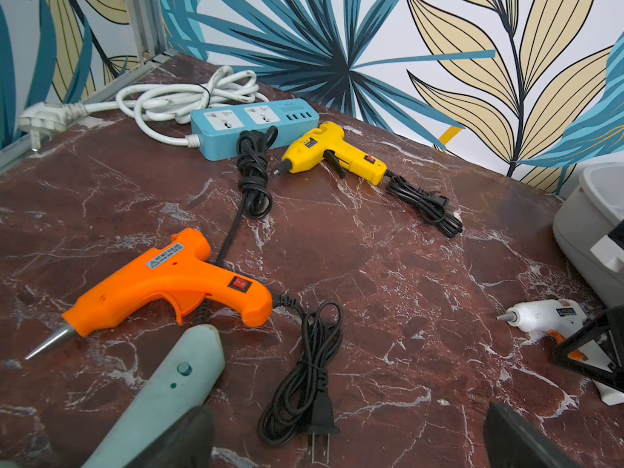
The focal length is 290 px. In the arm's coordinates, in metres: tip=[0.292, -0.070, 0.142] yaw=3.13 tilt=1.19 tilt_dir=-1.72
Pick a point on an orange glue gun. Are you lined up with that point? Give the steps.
Orange glue gun: pixel (171, 274)
Where the gripper would land if lowered vertically: (283, 463)
Gap right in the image ~ -0.103 m
Gap up in the image ~ 0.105 m
Image right, in the arm's axes = (cos(yaw), sin(yaw)) = (cos(3.13), sin(3.13)) = (-1.000, 0.012)
Image up, in the arm's axes = (-sin(yaw), cos(yaw)) = (-0.012, -1.000)
Move = gap right * image right + gap up * image up = -0.103 * (-1.000, 0.012) + 0.105 * (-0.012, -1.000) = (0.102, -0.106) m
Target = tip + move = (0.292, -0.070) + (0.102, -0.106) = (0.394, -0.176) m
Distance to move = sqrt(0.102**2 + (-0.106)**2) = 0.147 m
Lined up (within 0.02 m)? 0.147 >= 0.02, so no
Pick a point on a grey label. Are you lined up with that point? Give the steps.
Grey label: pixel (174, 249)
Where the gripper would land if lowered vertically: (283, 463)
Gap right in the image ~ -0.109 m
Gap up in the image ~ 0.129 m
Image right, in the arm's axes = (cos(yaw), sin(yaw)) = (cos(3.13), sin(3.13)) = (-1.000, 0.012)
Image up, in the arm's axes = (-sin(yaw), cos(yaw)) = (-0.012, -1.000)
Move = gap right * image right + gap up * image up = -0.109 * (-1.000, 0.012) + 0.129 * (-0.012, -1.000) = (0.107, -0.130) m
Target = tip + move = (0.292, -0.070) + (0.107, -0.130) = (0.399, -0.200) m
Distance to move = sqrt(0.107**2 + (-0.130)**2) = 0.168 m
Lined up (within 0.02 m)? 0.168 >= 0.02, so no
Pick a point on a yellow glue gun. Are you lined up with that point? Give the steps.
Yellow glue gun: pixel (322, 144)
Where the gripper would land if lowered vertically: (283, 463)
Gap right in the image ~ -0.002 m
Gap up in the image ~ 0.316 m
Image right, in the arm's axes = (cos(yaw), sin(yaw)) = (cos(3.13), sin(3.13)) = (-1.000, 0.012)
Image up, in the arm's axes = (-sin(yaw), cos(yaw)) = (-0.012, -1.000)
Move = gap right * image right + gap up * image up = -0.002 * (-1.000, 0.012) + 0.316 * (-0.012, -1.000) = (-0.002, -0.316) m
Target = tip + move = (0.292, -0.070) + (-0.002, -0.316) = (0.290, -0.386) m
Distance to move = sqrt((-0.002)**2 + (-0.316)**2) = 0.316 m
Lined up (within 0.02 m)? 0.316 >= 0.02, so no
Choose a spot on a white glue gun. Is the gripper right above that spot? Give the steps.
White glue gun: pixel (555, 316)
Where the gripper would land if lowered vertically: (283, 463)
Gap right in the image ~ 0.267 m
Gap up in the image ~ 0.127 m
Image right, in the arm's axes = (cos(yaw), sin(yaw)) = (cos(3.13), sin(3.13)) = (-1.000, 0.012)
Image up, in the arm's axes = (-sin(yaw), cos(yaw)) = (-0.012, -1.000)
Move = gap right * image right + gap up * image up = 0.267 * (-1.000, 0.012) + 0.127 * (-0.012, -1.000) = (-0.269, -0.124) m
Target = tip + move = (0.292, -0.070) + (-0.269, -0.124) = (0.023, -0.194) m
Distance to move = sqrt((-0.269)**2 + (-0.124)**2) = 0.296 m
Lined up (within 0.02 m)? 0.296 >= 0.02, so no
